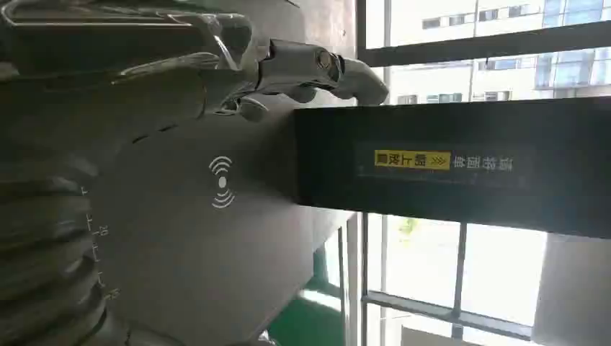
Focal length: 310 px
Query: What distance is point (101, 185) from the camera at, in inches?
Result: 8.8
